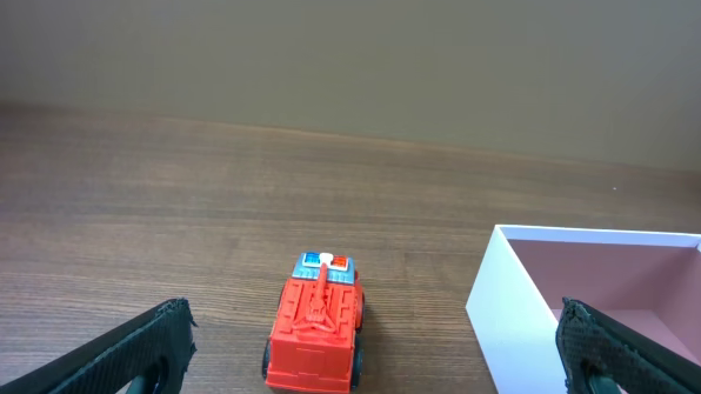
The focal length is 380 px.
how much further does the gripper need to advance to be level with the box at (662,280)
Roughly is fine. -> 19 centimetres
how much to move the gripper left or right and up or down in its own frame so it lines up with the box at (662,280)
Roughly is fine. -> Right by 25 centimetres, then down by 15 centimetres
